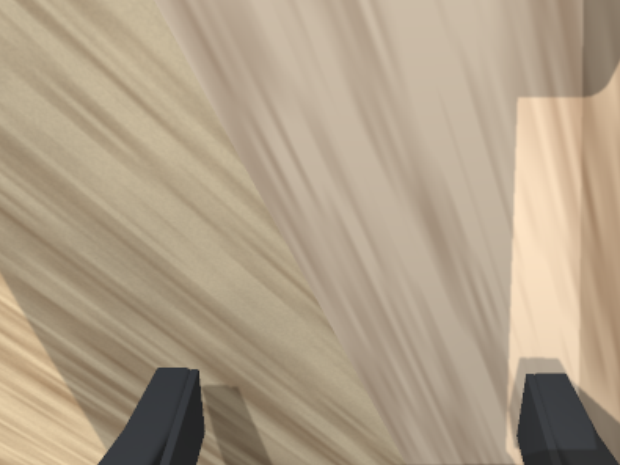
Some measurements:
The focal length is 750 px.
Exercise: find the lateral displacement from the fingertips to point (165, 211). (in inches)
I'd say 1.6 in left.
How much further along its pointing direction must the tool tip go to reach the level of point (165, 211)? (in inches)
0.3 in more.
